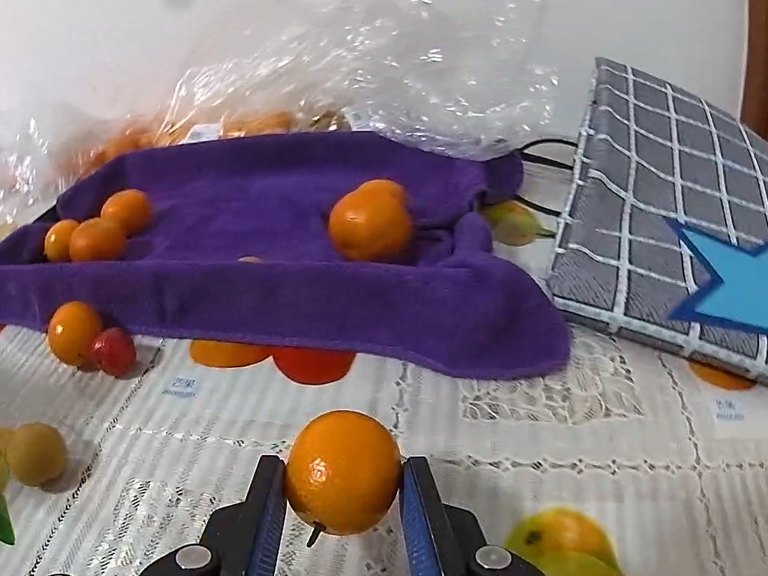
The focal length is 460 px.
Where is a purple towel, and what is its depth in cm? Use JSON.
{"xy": [456, 310], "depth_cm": 18.1}
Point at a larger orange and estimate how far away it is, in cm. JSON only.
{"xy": [344, 462], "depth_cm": 11.2}
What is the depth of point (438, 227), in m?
0.26
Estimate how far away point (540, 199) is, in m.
0.31
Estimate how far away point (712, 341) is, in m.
0.16
